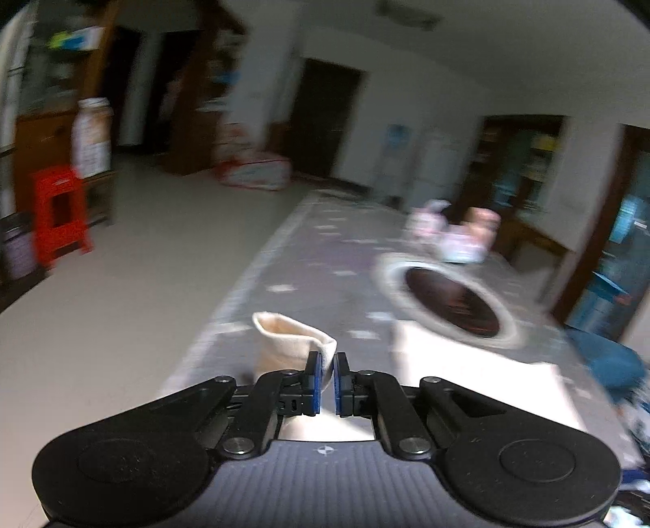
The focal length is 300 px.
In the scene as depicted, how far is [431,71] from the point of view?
3667 millimetres

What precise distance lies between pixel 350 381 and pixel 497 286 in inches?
27.19

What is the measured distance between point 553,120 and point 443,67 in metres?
2.228

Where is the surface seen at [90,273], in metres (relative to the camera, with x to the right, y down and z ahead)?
(-1.219, -0.061, 1.207)

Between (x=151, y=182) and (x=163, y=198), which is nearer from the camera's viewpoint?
(x=163, y=198)

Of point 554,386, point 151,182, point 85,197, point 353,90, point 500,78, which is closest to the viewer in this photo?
point 554,386

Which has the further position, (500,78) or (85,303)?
(500,78)

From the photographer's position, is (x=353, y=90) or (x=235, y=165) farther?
(x=353, y=90)

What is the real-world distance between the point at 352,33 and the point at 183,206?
387.7 centimetres

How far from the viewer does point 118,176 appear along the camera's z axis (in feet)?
8.236

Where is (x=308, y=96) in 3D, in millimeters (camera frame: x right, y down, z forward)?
(-298, -2980, 4081)

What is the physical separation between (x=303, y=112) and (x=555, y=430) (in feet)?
16.401

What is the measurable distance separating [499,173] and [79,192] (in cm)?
458.4

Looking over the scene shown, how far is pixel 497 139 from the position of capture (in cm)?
354.7

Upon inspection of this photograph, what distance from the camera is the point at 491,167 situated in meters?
3.705

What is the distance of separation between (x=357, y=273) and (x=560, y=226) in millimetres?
2716

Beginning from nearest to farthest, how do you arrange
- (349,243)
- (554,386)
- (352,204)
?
(554,386)
(349,243)
(352,204)

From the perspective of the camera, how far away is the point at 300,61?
3770mm

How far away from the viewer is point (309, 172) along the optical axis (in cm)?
462.5

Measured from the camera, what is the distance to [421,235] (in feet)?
2.510

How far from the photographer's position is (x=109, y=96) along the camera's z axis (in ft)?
9.197

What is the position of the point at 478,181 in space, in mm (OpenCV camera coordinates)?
(2314, -1588, 4002)

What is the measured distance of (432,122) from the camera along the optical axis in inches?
159.74
